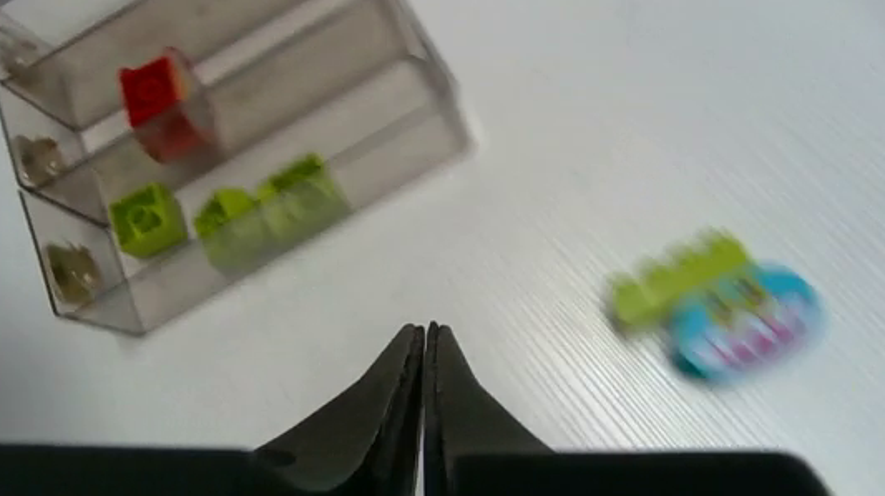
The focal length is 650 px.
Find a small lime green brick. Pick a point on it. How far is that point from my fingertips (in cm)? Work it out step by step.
Where the fingertips would meet: at (426, 341), depth: about 14.9 cm
Small lime green brick: at (148, 218), depth: about 37.5 cm
Ahead = object depth - fingertip depth = 37.5 - 14.9 = 22.6 cm
Right of the fingertips: about -17.0 cm
Down from the fingertips: about -4.6 cm
Distance = sqrt(ahead^2 + right^2 + down^2) = sqrt(22.6^2 + (-17.0)^2 + (-4.6)^2) = 28.7 cm
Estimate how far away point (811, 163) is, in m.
0.330
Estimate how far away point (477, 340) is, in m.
0.339
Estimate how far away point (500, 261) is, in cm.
34.8
